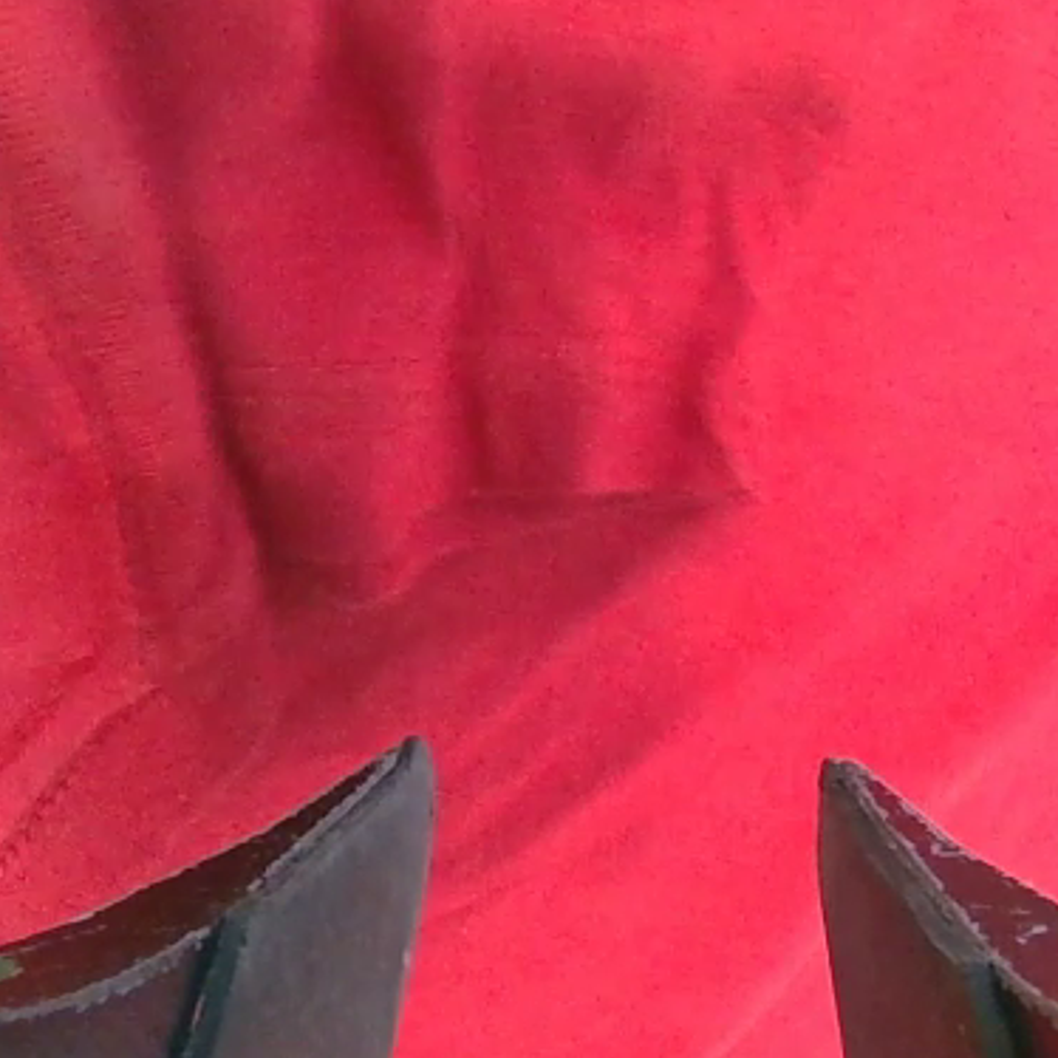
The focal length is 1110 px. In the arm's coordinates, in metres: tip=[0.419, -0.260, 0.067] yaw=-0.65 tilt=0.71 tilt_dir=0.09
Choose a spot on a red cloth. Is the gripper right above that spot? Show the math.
Red cloth: pixel (643, 383)
Where the gripper would land: (476, 648)
Error right in the image ≈ 0.031 m
Error up in the image ≈ 0.042 m
Image right, in the arm's axes = (cos(yaw), sin(yaw)) = (cos(-0.65), sin(-0.65)) = (0.796, -0.605)
Image up, in the arm's axes = (-sin(yaw), cos(yaw)) = (0.605, 0.796)
Move = error right · image right + error up · image up = 0.031 · (0.796, -0.605) + 0.042 · (0.605, 0.796) = (0.050, 0.015) m
Goal = tip + move = (0.419, -0.260) + (0.050, 0.015) = (0.469, -0.245) m
Distance to move = √(0.050² + 0.015²) = 0.052 m
Lined up (within 0.02 m)? 0.052 ≥ 0.02, so no
